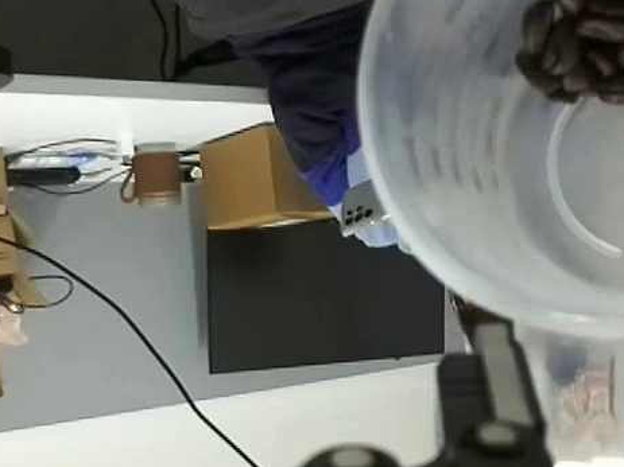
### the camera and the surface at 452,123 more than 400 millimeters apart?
no

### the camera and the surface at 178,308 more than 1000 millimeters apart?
yes

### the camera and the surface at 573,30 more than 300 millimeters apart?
no

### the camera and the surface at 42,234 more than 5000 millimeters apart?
no

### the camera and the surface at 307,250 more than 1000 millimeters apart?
yes

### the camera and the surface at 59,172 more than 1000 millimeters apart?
yes

